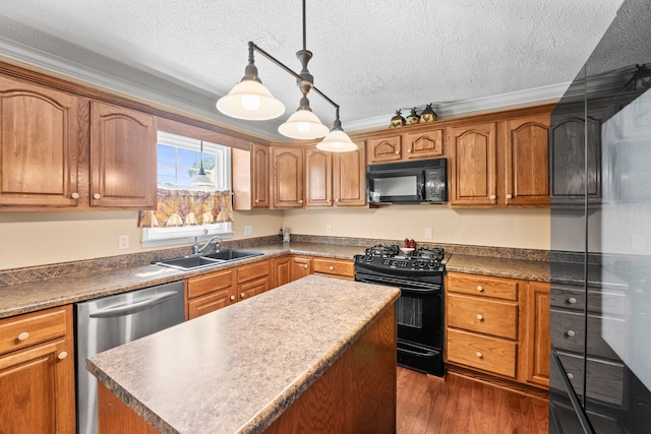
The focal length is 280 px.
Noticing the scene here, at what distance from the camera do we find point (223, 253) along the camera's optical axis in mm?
3119

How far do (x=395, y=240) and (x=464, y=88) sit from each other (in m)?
1.66

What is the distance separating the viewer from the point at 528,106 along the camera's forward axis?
8.46 ft

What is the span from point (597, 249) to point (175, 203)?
297 centimetres

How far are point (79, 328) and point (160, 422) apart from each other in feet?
4.91

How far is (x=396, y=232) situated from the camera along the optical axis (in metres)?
3.28

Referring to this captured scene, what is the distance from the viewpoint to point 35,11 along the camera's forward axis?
1.57m

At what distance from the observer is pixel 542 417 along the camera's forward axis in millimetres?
1960

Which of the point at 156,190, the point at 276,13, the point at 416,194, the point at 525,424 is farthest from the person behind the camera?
the point at 416,194

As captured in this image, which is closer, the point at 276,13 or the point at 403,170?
the point at 276,13

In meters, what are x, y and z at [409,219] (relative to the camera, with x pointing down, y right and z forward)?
(0.02, 0.94, 3.19)

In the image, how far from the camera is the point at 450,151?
2.67 m

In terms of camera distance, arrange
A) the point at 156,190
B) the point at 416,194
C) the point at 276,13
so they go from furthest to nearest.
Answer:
the point at 416,194
the point at 156,190
the point at 276,13

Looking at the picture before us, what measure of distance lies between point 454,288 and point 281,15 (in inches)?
90.7

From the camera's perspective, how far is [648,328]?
0.66 meters

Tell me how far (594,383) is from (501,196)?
6.04 ft

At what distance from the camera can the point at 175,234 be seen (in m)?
2.81

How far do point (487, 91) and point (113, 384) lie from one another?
127 inches

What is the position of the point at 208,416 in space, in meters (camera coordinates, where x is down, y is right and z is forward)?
(0.42, -0.25, 0.59)

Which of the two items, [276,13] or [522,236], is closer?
[276,13]

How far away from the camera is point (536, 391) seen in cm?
215

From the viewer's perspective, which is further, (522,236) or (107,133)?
(522,236)

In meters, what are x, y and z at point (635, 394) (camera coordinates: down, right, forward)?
(0.45, 0.78, 0.71)
